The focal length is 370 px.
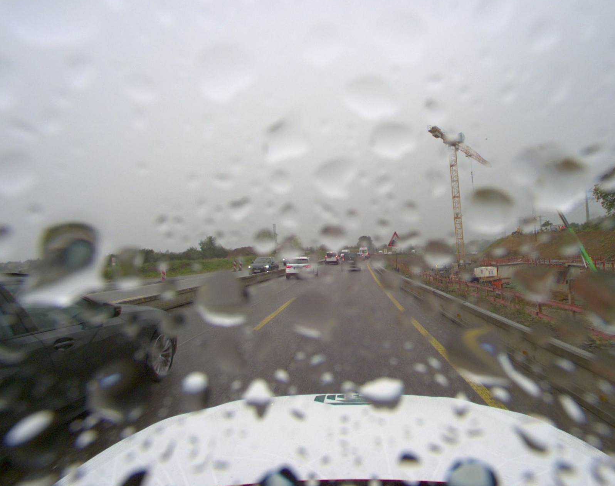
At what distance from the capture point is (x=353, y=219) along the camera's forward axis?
27.0 m

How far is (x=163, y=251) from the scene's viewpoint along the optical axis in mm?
26545

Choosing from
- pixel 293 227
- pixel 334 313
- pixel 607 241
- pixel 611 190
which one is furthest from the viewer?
pixel 611 190

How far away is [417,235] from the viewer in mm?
26050

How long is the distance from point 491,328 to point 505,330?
567mm

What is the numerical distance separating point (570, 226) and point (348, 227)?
952 inches

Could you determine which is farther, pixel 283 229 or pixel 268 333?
pixel 283 229

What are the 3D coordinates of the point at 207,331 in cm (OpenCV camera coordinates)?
(-196, 176, 764)

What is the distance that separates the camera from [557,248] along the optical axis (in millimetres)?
71410

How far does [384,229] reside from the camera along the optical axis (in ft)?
87.5

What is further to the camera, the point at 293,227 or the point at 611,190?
the point at 611,190

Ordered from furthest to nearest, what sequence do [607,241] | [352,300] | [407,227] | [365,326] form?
[607,241], [407,227], [352,300], [365,326]

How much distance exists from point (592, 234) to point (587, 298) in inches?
1589

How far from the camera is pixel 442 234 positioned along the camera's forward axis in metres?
25.5

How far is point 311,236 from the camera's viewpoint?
22927mm

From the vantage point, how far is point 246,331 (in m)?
7.75

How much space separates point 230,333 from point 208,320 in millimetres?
1879

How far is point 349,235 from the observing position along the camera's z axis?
2700 centimetres

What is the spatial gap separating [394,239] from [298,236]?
25.1 ft

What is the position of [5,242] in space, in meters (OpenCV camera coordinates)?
(-11.42, 0.02, 15.38)

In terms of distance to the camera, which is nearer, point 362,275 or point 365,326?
point 365,326

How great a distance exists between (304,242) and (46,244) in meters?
12.4

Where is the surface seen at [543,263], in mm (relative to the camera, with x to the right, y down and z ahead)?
(41791, 3683, 62538)
